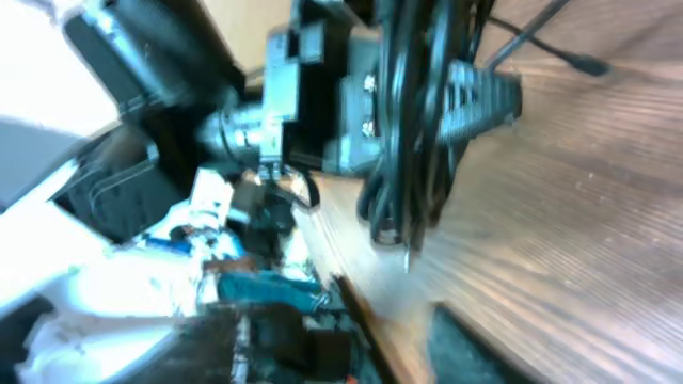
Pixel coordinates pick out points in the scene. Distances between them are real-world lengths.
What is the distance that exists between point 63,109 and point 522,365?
957mm

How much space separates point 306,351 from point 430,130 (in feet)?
1.14

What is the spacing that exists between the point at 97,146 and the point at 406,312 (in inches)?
13.69

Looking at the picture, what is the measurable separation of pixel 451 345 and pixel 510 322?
0.811 feet

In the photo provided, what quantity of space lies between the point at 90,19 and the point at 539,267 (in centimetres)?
33.4

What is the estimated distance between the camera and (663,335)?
0.20m

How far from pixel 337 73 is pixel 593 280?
22.3cm

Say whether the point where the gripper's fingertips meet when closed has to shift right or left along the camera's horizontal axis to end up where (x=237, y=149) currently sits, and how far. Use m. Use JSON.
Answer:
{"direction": "left", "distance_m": 0.058}

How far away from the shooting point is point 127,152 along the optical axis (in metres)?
0.20

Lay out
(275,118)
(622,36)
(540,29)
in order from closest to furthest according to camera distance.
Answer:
(275,118), (622,36), (540,29)

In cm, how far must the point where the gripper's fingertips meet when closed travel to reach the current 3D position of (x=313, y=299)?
49.5

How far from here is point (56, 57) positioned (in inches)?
28.98

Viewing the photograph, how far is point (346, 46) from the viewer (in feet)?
0.53

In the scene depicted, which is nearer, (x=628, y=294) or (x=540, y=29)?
(x=628, y=294)

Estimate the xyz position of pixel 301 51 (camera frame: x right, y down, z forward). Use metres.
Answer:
(-0.016, -0.061, 0.152)

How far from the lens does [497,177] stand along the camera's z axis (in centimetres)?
33.2

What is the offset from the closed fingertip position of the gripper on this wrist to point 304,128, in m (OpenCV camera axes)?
(-0.015, -0.063, 0.062)

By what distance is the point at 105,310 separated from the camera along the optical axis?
354 millimetres

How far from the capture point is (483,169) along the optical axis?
1.155ft

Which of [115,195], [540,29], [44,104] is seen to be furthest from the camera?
[44,104]

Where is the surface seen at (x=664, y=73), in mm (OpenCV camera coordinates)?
(215, -77, 227)

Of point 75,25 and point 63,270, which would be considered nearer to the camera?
point 75,25

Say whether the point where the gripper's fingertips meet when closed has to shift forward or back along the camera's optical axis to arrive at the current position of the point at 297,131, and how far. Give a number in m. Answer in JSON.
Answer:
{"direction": "forward", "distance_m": 0.060}

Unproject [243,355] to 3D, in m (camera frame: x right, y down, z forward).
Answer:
(-0.098, 0.172, 0.359)

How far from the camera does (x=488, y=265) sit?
1.044ft

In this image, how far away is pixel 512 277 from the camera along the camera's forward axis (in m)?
0.29

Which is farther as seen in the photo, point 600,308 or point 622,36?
point 622,36
